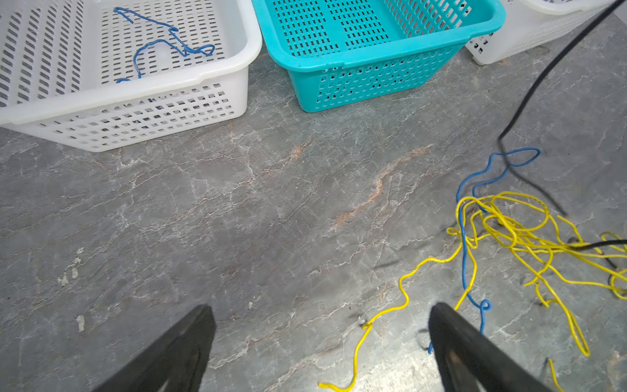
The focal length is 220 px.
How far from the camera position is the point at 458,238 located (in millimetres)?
259

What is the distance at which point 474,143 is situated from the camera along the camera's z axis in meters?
0.306

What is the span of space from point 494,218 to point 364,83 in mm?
220

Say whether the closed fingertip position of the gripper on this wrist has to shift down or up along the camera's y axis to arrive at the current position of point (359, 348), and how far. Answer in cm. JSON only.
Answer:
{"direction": "down", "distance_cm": 9.1}

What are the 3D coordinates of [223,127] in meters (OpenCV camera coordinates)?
(-0.126, -0.082, 0.295)

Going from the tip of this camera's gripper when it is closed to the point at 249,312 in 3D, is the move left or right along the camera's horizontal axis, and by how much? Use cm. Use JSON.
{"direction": "left", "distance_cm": 6.8}

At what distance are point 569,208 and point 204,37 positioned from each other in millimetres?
556

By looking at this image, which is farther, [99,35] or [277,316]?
[99,35]

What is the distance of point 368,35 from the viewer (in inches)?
14.42

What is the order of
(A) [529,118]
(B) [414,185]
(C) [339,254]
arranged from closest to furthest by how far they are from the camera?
(C) [339,254] → (B) [414,185] → (A) [529,118]

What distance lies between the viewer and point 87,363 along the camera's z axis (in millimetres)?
202

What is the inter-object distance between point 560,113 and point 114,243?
616 millimetres

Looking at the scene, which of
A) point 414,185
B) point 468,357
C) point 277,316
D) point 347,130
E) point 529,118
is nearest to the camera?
point 468,357

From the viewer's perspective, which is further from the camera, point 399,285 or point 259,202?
point 259,202

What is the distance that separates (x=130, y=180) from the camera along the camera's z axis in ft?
0.866

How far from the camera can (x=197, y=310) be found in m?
0.086

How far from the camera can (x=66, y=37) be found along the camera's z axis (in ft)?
0.970

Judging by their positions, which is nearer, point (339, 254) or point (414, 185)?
point (339, 254)

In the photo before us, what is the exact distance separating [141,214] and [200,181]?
2.78 inches

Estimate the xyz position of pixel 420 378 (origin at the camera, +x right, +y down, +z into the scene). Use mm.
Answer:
(98, 165, 210)

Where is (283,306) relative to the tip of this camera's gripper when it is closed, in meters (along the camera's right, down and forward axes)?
(-0.034, 0.058, 0.132)

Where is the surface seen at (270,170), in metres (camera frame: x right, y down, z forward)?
(-0.059, -0.027, 0.277)

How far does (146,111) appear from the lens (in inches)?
8.82

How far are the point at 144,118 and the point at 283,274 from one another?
0.699 ft

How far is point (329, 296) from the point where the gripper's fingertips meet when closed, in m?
0.146

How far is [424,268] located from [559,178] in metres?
0.231

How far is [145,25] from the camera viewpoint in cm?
34.4
